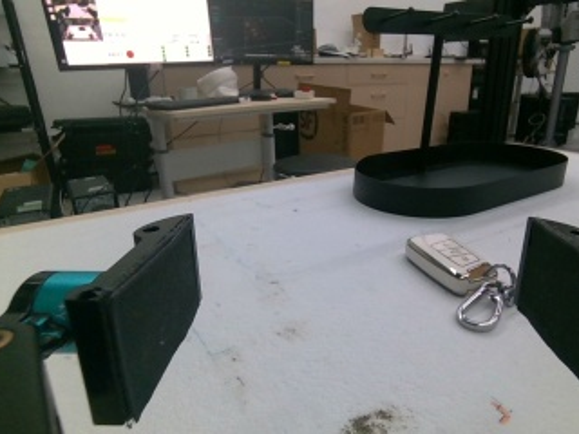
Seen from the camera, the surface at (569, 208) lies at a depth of 38 centimeters.
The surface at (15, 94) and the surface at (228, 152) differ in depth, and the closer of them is the surface at (228, 152).
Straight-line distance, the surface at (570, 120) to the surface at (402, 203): 428 centimeters.
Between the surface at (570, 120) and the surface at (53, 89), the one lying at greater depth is the surface at (570, 120).
